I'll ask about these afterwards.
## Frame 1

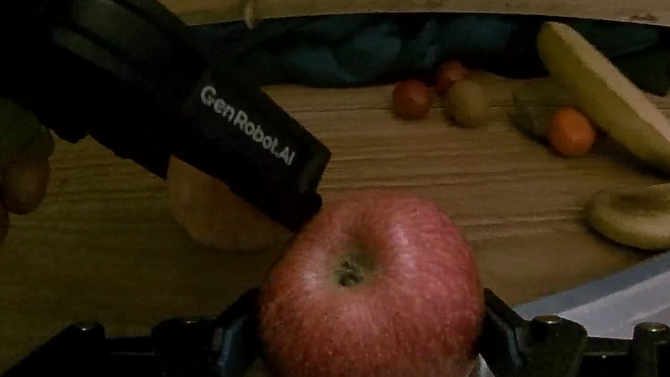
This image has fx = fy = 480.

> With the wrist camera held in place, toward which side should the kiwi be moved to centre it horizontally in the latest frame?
Left
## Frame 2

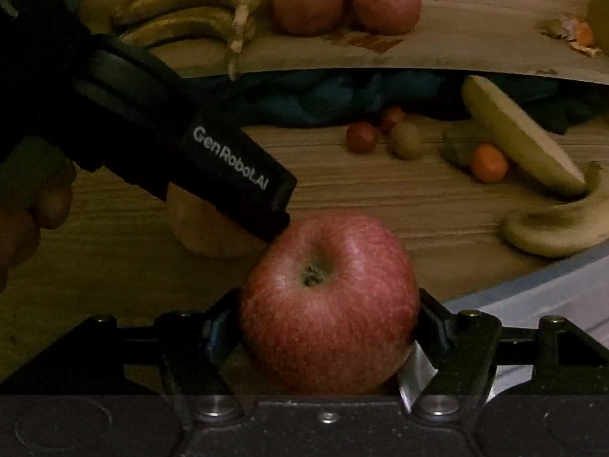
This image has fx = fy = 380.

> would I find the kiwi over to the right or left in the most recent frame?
Right
